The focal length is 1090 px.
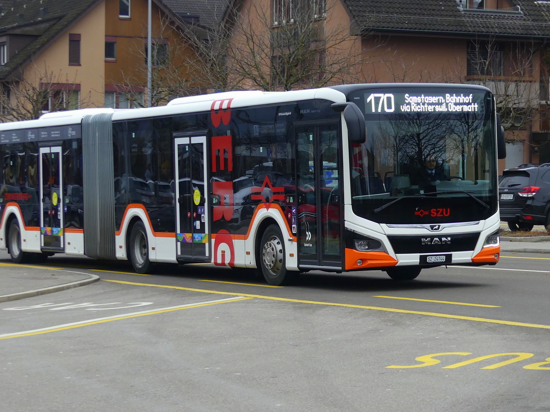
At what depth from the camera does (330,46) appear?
36.3 m

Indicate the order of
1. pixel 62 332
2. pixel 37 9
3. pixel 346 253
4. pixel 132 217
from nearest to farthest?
pixel 62 332 < pixel 346 253 < pixel 132 217 < pixel 37 9

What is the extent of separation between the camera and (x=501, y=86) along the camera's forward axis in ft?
149

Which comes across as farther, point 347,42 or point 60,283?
point 347,42

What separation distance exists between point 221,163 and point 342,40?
67.4 feet

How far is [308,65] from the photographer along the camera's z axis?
36112 mm

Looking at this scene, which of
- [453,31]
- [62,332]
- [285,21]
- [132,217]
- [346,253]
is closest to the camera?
[62,332]

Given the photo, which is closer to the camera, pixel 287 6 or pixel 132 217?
pixel 132 217

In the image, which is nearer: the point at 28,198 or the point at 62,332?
the point at 62,332

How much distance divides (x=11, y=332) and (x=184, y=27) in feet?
131

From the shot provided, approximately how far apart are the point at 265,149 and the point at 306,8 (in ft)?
82.3

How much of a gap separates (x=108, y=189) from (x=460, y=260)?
8.28 metres

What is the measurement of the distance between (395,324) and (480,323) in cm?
93

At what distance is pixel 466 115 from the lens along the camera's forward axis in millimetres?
15985

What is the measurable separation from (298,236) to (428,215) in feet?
6.40

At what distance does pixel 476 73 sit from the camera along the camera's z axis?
155 feet

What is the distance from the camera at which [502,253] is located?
24303 mm

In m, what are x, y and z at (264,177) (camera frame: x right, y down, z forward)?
(-0.17, -0.45, 16.92)

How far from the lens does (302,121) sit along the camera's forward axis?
16160mm

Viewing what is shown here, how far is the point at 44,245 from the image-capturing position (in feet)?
78.0

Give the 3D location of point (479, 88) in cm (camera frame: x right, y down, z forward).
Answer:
(308, -178, 1631)

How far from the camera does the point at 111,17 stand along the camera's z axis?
6281cm

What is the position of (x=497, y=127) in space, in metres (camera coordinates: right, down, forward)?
(3.32, -1.17, 16.24)
